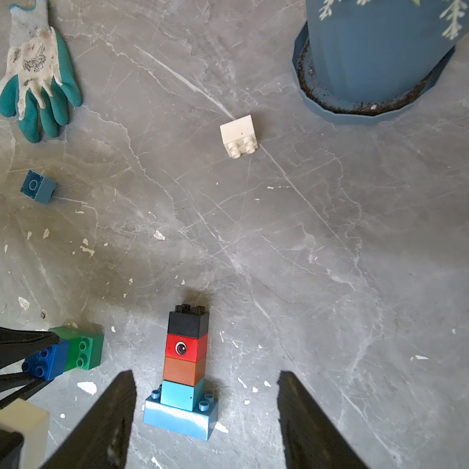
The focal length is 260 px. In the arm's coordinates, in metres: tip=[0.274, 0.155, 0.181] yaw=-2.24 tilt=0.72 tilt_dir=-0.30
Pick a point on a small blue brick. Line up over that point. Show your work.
Small blue brick: pixel (40, 186)
Spot straight below the gripper: (256, 327)
Gap right in the picture ~ -0.268 m
Gap up in the picture ~ 0.157 m
Picture right, in the arm's axes = (cos(yaw), sin(yaw)) = (cos(-2.24), sin(-2.24)) = (-0.620, -0.784)
Picture up, in the arm's axes = (-sin(yaw), cos(yaw)) = (0.784, -0.620)
Move = gap right * picture right + gap up * picture up = -0.268 * (-0.620, -0.784) + 0.157 * (0.784, -0.620) = (0.289, 0.113) m
New position = tip + move = (0.274, 0.155) + (0.289, 0.113) = (0.563, 0.268) m
Length of the move = sqrt(0.289**2 + 0.113**2) = 0.310 m
Lined up already (within 0.02 m)? 0.310 >= 0.02, so no
